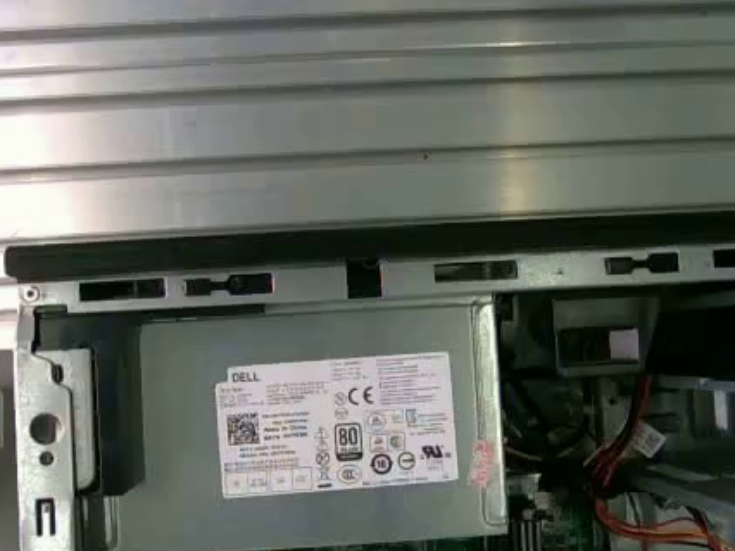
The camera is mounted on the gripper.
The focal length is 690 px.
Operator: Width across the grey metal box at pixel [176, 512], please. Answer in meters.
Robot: 0.076 m
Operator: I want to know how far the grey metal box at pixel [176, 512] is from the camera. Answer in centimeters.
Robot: 22.0 cm
